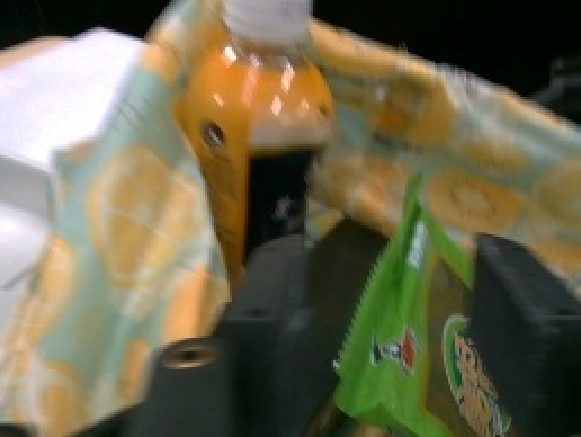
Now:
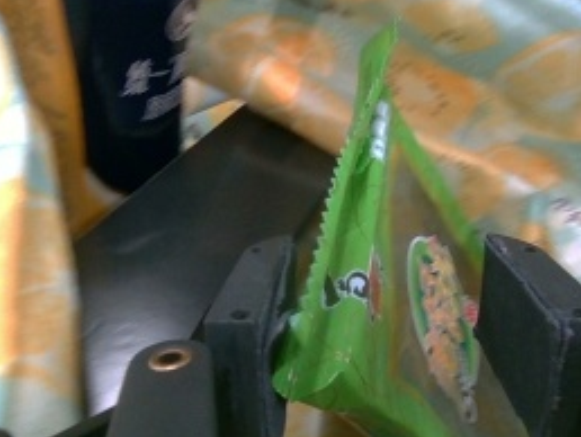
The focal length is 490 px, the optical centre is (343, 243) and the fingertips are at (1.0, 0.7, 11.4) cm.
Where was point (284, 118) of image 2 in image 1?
[375, 225]
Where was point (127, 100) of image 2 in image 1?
[276, 224]
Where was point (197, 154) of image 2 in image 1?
[313, 252]
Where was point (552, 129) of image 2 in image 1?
out of view
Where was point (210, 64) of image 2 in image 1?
[323, 188]
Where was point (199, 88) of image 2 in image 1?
[315, 205]
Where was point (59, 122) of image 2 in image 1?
[231, 238]
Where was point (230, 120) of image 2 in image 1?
[338, 228]
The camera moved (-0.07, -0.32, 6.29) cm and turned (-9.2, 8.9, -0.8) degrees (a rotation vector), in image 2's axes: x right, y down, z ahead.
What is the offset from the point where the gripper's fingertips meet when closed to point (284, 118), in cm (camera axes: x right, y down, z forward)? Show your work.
In image 1: (375, 225)
Lens distortion: small
With the camera's turn undone = (375, 225) rotated by (9.2, -8.9, 0.8) degrees = (299, 145)
Parallax in y = 145 - 118 = 27 px
Pixels from centre = 145 - 243 = -98 px
Depth = (focal length × move down - pixels from centre × move ahead) / parallax = (490 × (-0.32) - (-98) × 6.29) / 27 = (-156.8 - (-616.42)) / 27 = 459.62 / 27 = 17.0 cm
Right of the camera = (x - centre x) × depth / focal length = (284 - 343) × 17.0 / 490 = -2.0 cm
Down from the camera = (y - centre y) × depth / focal length = (118 - 243) × 17.0 / 490 = -4.3 cm
Offset = (right, down, depth) - fingertips = (-2.0, -4.3, 17.0) - (1.0, 0.7, 11.4) = (-3.0, -5.0, 5.6) cm
Between the fingers? no
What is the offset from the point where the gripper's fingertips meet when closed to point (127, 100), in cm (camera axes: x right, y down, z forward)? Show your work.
In image 1: (276, 224)
Lens distortion: small
With the camera's turn undone = (276, 224) rotated by (9.2, -8.9, 0.8) degrees = (195, 140)
Parallax in x = 195 - 127 = 68 px
Pixels from centre = 195 - 343 = -148 px
Depth = (focal length × move right - pixels from centre × move ahead) / parallax = (490 × (-0.07) - (-148) × 6.29) / 68 = (-34.3 - (-930.92)) / 68 = 896.62 / 68 = 13.2 cm
Right of the camera = (x - centre x) × depth / focal length = (127 - 343) × 13.2 / 490 = -5.8 cm
Down from the camera = (y - centre y) × depth / focal length = (100 - 243) × 13.2 / 490 = -3.9 cm
Offset = (right, down, depth) - fingertips = (-5.8, -3.9, 13.2) - (1.0, 0.7, 11.4) = (-6.8, -4.6, 1.8) cm
Between the fingers? no
